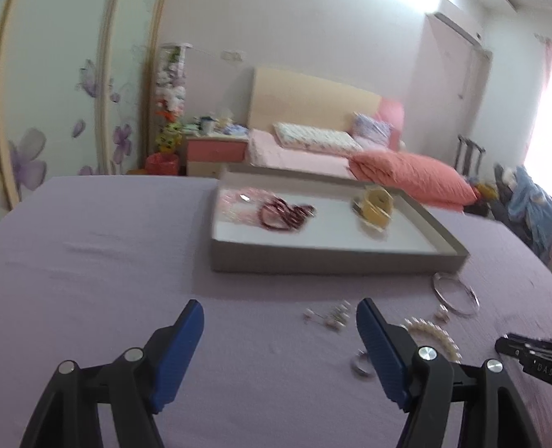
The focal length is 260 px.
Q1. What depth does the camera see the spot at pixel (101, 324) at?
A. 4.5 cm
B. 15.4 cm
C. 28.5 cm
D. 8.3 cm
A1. B

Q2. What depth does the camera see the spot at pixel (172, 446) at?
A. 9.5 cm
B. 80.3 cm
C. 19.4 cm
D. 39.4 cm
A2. A

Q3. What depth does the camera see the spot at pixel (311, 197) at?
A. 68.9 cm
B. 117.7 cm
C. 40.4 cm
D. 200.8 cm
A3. C

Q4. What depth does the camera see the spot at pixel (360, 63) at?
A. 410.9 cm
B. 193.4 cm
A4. B

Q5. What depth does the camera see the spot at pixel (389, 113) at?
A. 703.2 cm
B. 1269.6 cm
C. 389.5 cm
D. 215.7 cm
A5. D

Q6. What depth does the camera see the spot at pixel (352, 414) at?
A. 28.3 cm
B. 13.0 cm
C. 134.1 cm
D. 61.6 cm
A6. B

